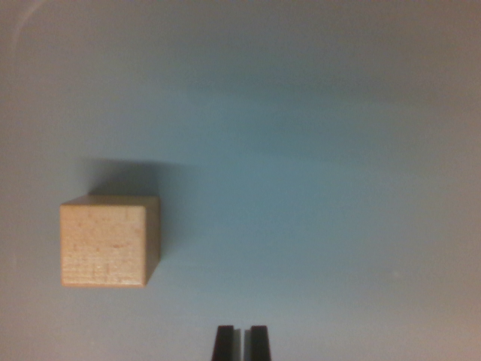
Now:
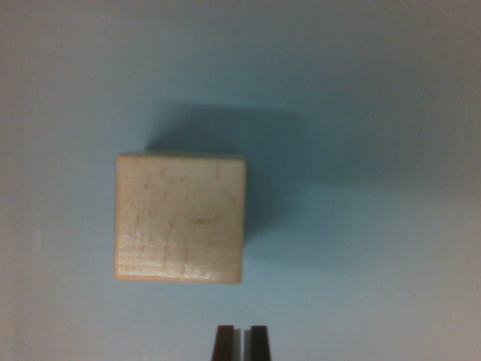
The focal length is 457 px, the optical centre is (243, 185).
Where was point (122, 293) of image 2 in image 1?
[74, 297]
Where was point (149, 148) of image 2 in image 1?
[90, 194]
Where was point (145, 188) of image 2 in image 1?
[79, 226]
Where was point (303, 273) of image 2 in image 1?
[203, 278]
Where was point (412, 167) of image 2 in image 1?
[275, 201]
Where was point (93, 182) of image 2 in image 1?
[51, 218]
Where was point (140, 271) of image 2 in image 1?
[77, 281]
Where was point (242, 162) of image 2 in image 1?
[143, 207]
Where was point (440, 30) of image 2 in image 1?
[289, 107]
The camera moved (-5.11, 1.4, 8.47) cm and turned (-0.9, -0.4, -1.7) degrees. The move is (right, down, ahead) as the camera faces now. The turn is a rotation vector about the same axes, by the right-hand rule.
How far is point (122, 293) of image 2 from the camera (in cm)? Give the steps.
In image 1: (74, 297)
Lens distortion: small
With the camera's turn undone = (74, 297) rotated by (0.9, 0.4, 1.7) degrees = (75, 284)
Disparity in x = 75 - 122 = -47 px
Pixels from centre = 75 - 243 = -168 px
Depth = (focal length * move right - pixels from centre * move ahead) / disparity = (457 * (-5.11) - (-168) * 8.47) / (-47) = (-2335.27 - (-1422.96)) / (-47) = -912.31 / (-47) = 19.4 cm
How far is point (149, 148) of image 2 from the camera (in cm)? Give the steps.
In image 1: (90, 194)
Lens distortion: small
With the camera's turn undone = (90, 194) rotated by (0.9, 0.4, 1.7) degrees = (93, 182)
Disparity in x = 93 - 149 = -56 px
Pixels from centre = 93 - 243 = -150 px
Depth = (focal length * move right - pixels from centre * move ahead) / disparity = (457 * (-5.11) - (-150) * 8.47) / (-56) = (-2335.27 - (-1270.5)) / (-56) = -1064.77 / (-56) = 19.0 cm
